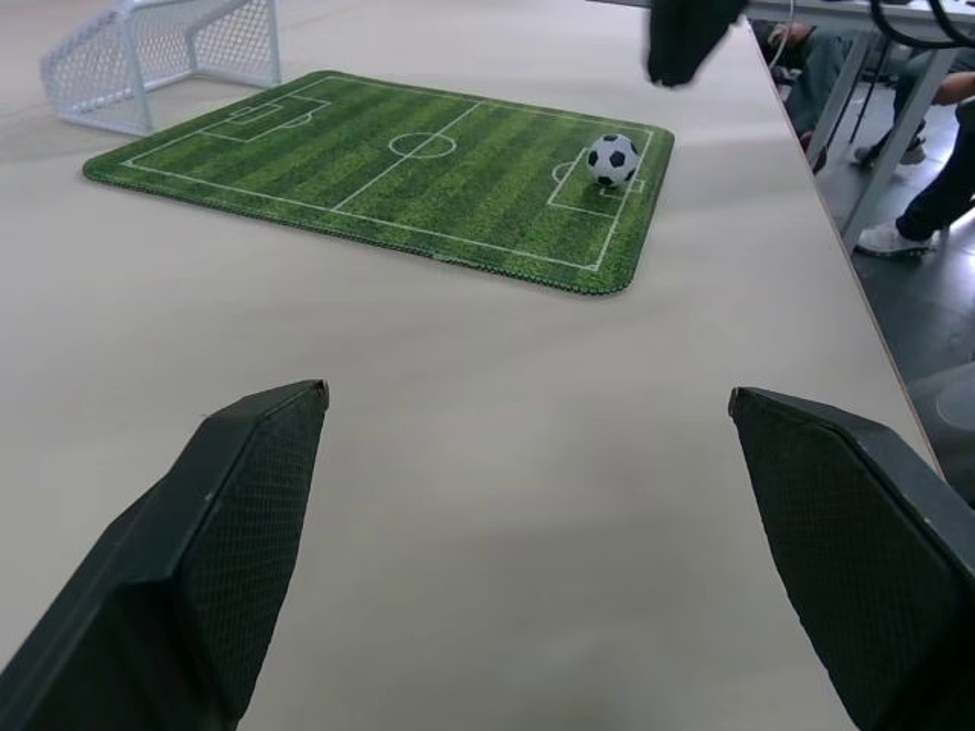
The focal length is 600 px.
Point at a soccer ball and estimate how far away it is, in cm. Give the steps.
Location: (611, 160)
Edges: (589, 171), (636, 148)
Size in pixels = √((636 - 589)² + (171 - 148)²) = 52 px
Actual size ≈ 2.3 cm
Depth = focal length · actual size / size in pixels = 600 · 2.3 / 52 = 26.5 cm
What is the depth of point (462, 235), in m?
0.22
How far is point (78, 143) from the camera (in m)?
0.27
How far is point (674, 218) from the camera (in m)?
0.26
